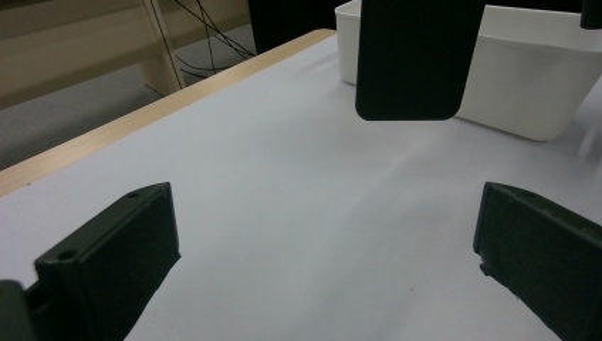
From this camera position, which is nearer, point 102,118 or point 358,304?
point 358,304

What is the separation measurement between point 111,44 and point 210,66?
2.255ft

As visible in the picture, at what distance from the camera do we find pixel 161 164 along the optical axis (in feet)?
1.078

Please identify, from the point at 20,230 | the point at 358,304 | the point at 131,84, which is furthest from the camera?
the point at 131,84

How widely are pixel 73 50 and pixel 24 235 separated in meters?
1.455

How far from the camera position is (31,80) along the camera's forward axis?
4.255 feet

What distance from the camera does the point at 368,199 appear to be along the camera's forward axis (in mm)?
273

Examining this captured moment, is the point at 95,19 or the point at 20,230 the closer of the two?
the point at 20,230

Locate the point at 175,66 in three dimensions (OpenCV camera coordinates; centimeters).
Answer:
(-67.5, -56.2, 165.1)

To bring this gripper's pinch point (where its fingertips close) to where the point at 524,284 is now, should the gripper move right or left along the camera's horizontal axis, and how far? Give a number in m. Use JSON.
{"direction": "right", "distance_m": 0.042}

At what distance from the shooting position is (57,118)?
1807 millimetres

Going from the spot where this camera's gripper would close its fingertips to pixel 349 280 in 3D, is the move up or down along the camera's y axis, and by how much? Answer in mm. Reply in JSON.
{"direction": "down", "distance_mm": 70}

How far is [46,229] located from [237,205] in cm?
16.6

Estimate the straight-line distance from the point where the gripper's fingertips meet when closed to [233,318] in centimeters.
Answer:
13.5

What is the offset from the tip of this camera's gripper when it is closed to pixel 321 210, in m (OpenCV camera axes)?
(0.008, 0.027, 0.152)

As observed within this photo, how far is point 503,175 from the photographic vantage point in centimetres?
28.5

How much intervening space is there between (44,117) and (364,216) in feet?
7.382

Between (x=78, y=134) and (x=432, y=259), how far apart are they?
195.2cm

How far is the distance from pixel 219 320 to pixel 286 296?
0.046 metres

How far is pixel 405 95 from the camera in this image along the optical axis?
0.742 feet

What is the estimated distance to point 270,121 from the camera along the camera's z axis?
1.250ft

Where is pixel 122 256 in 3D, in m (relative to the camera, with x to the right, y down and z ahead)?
(-0.037, 0.018, 0.064)

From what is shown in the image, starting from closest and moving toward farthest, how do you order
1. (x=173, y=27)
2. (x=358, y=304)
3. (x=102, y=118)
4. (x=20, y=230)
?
(x=358, y=304)
(x=20, y=230)
(x=173, y=27)
(x=102, y=118)

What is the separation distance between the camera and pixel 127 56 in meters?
1.498

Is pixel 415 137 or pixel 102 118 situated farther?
pixel 102 118

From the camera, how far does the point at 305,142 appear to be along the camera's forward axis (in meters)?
0.342

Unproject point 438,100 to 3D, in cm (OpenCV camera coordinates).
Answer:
(10.0, -5.1, 22.4)
